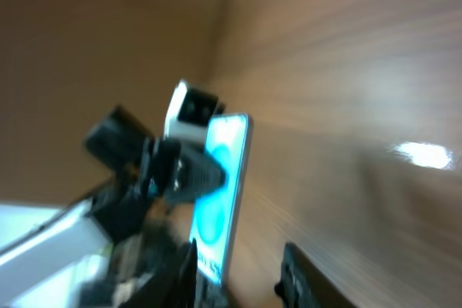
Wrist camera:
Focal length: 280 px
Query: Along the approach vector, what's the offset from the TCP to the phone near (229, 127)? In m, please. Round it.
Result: 0.17 m
